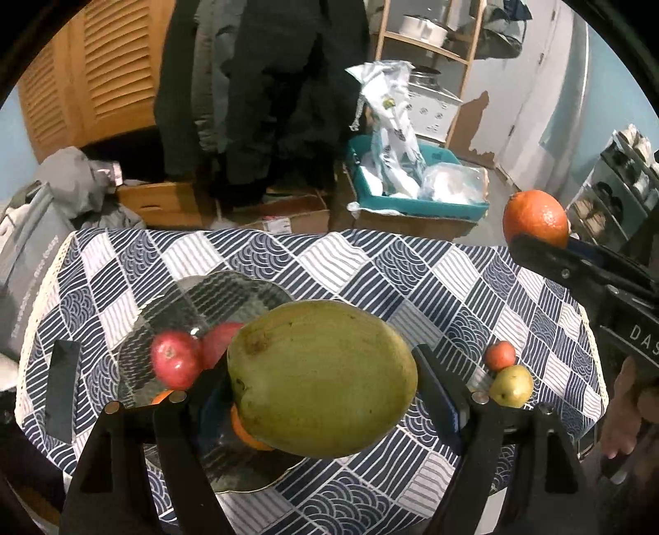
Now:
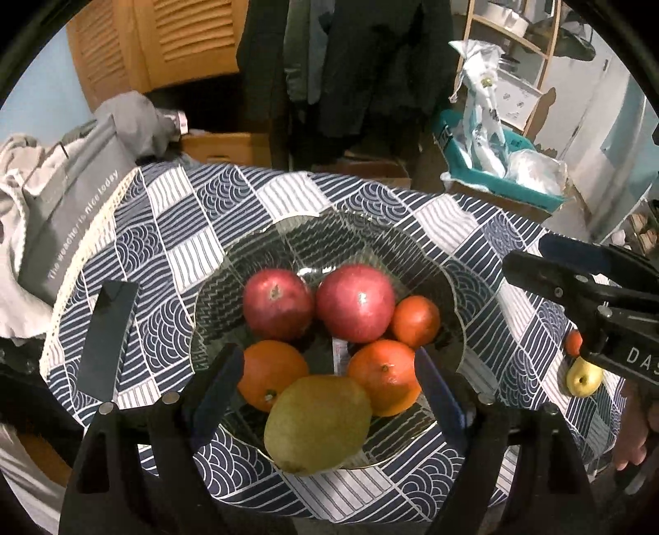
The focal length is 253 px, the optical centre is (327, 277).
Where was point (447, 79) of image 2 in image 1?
[352, 106]
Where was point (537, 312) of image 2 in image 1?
[445, 334]
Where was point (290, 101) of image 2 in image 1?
[204, 151]
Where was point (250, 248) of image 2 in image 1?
[160, 307]
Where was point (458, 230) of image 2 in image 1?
[344, 268]
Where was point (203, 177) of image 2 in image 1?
[122, 242]
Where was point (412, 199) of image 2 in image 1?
[297, 244]
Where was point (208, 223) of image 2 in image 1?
[128, 286]
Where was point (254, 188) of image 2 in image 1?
[160, 251]
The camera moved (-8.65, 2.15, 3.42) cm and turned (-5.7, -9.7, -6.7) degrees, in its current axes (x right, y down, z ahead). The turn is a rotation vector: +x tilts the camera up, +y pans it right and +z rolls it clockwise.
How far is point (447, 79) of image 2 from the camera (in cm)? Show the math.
Match in image 1: (352, 106)
Lens distortion: too large to triangulate
Estimated depth ≈ 36.8 cm
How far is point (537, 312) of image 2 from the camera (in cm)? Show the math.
Match in image 1: (445, 334)
Lens distortion: too large to triangulate
Estimated depth ≈ 26.4 cm
